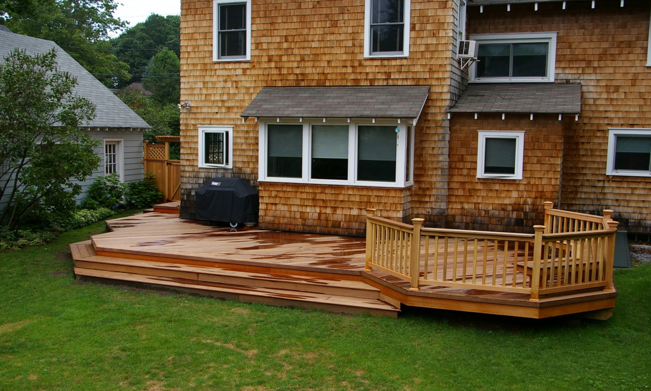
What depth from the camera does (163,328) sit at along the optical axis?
636 centimetres

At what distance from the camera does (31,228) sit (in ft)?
38.1

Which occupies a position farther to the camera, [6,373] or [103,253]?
[103,253]

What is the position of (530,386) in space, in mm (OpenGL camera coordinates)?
(1917, -1784, -5141)

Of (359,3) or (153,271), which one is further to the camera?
(359,3)

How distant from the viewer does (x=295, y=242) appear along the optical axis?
9.42 metres

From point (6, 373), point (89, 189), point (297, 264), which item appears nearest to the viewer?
point (6, 373)

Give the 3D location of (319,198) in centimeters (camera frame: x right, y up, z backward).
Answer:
(-12, -5, -1024)

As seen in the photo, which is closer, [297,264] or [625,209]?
[297,264]

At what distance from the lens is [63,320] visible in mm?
6613

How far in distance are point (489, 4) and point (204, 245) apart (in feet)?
23.4

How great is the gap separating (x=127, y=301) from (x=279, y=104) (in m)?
4.64

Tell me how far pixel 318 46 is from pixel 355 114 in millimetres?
1934

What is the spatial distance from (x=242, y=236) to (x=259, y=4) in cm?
459

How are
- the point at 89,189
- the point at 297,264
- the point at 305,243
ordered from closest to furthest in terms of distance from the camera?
the point at 297,264 < the point at 305,243 < the point at 89,189

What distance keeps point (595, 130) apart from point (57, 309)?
32.2 feet

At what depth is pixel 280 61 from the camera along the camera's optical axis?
35.6 ft

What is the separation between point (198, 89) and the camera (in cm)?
1142

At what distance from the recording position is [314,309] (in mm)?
6969

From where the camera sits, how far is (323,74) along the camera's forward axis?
10.6 meters

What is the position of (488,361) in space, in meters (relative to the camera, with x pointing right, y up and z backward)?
(1.67, -1.70, -5.64)

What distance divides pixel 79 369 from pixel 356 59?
724cm

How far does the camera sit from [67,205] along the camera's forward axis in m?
11.2
